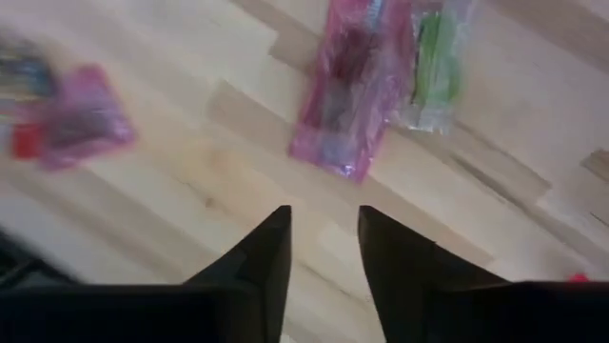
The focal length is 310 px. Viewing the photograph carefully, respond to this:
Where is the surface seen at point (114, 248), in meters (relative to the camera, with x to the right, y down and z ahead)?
(-0.179, 0.073, 0.293)

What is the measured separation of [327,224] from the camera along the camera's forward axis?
0.226 metres

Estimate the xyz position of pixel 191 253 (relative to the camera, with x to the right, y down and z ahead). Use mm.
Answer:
(-98, 72, 271)

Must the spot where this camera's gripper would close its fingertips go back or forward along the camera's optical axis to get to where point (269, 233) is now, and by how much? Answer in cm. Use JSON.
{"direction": "back", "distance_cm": 2.8}

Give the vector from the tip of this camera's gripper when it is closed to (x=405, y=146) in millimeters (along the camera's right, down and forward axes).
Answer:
(53, -34, 81)

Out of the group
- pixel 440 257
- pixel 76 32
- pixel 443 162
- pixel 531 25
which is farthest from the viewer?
pixel 76 32

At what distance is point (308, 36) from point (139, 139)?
14.9 cm

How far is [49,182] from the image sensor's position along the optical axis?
276 millimetres

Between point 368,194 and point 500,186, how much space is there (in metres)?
0.079

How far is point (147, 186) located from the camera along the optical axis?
0.251 meters

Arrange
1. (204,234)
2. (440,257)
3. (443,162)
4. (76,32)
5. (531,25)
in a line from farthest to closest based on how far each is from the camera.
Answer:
(204,234), (76,32), (443,162), (531,25), (440,257)

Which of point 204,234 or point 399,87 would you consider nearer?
point 399,87

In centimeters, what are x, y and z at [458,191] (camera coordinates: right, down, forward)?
(9.8, 1.3, 19.4)

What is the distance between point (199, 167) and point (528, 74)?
21.3 cm

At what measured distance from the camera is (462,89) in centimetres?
16.9

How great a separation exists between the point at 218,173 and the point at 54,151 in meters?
0.146

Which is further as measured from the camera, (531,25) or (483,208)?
(483,208)

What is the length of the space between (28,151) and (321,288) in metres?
0.272

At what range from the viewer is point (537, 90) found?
0.162m

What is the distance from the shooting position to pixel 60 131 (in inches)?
9.56

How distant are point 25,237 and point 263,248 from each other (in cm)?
37.4

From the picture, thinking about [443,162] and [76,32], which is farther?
[76,32]

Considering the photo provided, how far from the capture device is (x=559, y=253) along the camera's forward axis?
0.195 meters

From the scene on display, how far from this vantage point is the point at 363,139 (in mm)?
194

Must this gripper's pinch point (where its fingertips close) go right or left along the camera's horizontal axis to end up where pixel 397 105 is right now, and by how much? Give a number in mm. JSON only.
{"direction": "right", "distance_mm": 45}

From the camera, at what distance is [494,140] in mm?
176

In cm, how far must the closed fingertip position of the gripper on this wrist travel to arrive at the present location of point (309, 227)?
12.4
